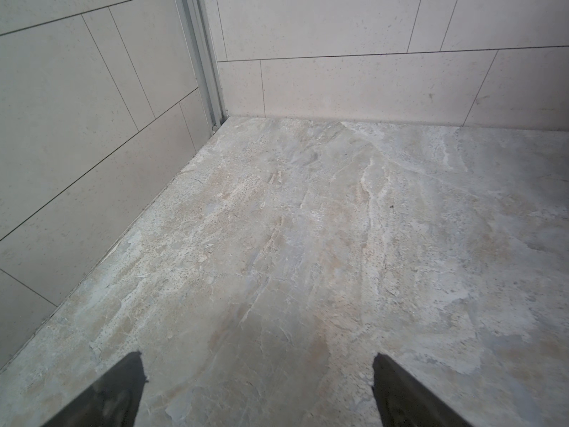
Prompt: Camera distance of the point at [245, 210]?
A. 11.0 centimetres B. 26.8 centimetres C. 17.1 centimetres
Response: B.

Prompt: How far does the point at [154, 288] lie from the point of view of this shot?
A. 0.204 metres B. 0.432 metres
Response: A.

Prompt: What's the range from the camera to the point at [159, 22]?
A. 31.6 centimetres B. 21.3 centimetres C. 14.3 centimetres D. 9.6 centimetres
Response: A.

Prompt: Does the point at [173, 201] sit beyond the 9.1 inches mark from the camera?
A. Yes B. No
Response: A.

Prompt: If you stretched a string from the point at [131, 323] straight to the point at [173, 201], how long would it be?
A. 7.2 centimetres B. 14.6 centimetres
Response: B.

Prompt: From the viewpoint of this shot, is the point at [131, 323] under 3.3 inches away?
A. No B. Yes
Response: A.

